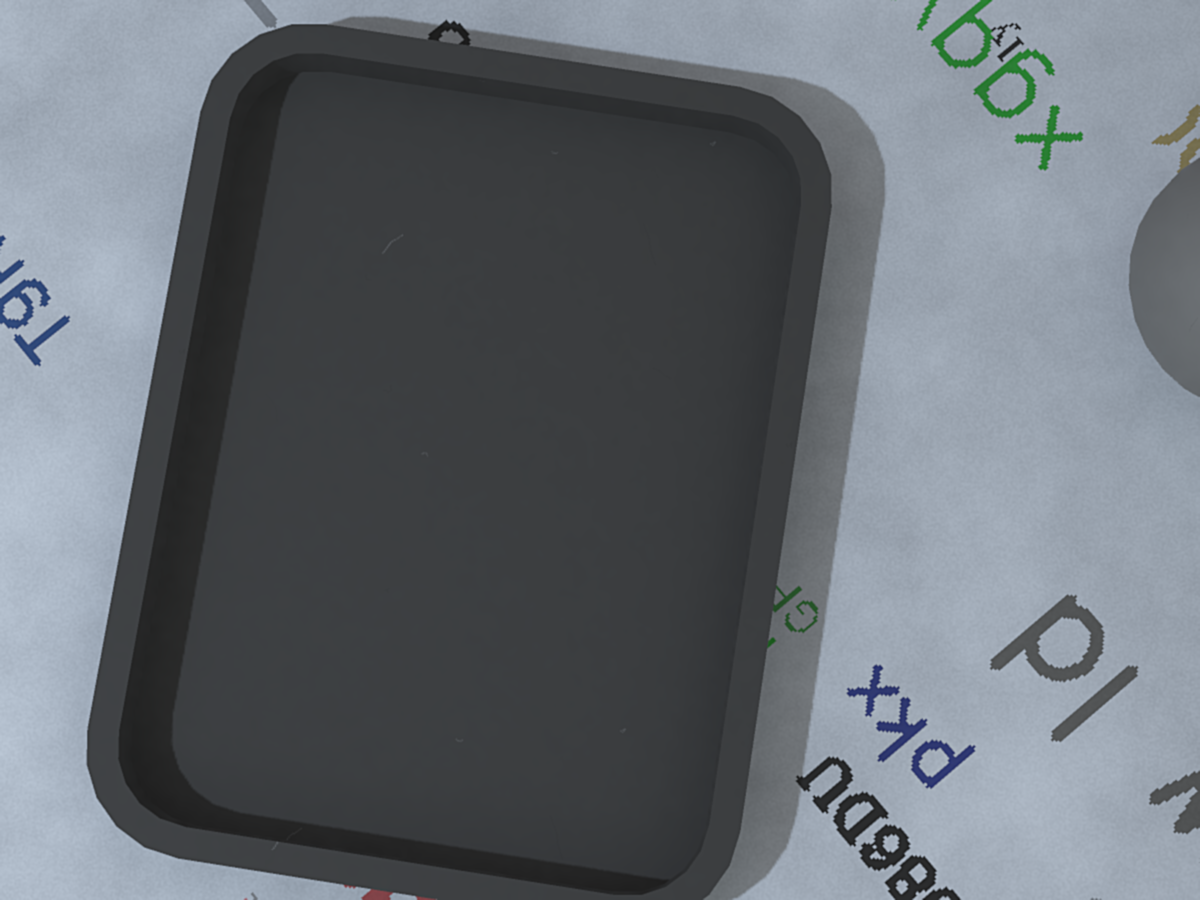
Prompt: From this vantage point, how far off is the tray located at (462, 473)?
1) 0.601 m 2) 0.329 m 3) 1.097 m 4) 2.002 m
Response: 1)

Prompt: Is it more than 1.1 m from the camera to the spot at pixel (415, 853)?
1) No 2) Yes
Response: 1)

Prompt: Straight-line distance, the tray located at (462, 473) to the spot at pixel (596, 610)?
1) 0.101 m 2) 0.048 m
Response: 2)

